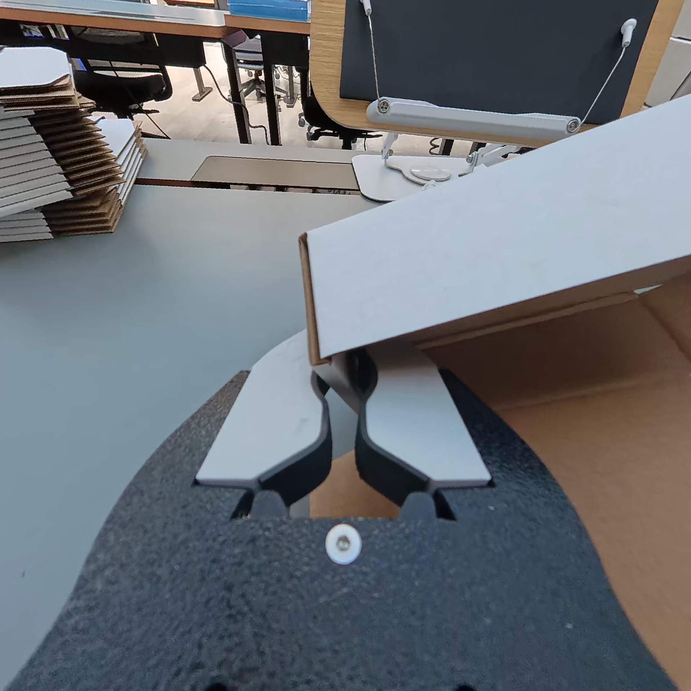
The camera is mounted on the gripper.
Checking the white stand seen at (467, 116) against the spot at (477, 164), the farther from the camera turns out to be the spot at (477, 164).
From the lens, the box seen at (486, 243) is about 8.1 centimetres away.
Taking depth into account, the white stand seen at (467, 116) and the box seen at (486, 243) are 29.5 centimetres apart.
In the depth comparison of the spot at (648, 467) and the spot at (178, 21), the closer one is the spot at (648, 467).
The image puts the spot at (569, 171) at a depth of 8.2 centimetres.
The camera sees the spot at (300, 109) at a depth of 315.6 centimetres.
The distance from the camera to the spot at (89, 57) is 132.5 centimetres.
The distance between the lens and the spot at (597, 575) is 4.9 centimetres.
